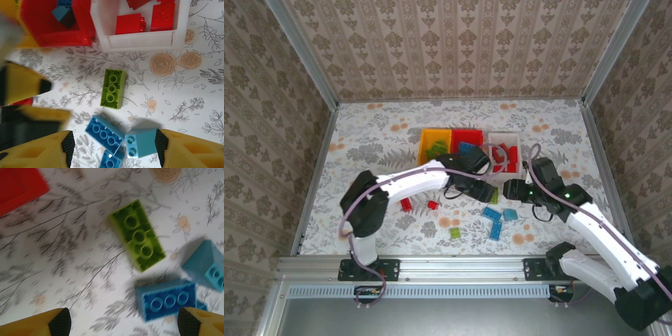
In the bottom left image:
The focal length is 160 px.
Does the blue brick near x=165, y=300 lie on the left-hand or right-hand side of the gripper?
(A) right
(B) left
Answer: (A)
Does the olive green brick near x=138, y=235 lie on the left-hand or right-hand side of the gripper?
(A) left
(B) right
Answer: (B)
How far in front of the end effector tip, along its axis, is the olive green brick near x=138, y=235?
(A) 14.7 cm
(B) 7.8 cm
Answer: (B)
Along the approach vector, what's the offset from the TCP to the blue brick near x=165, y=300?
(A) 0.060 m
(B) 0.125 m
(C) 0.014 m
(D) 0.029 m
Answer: (A)
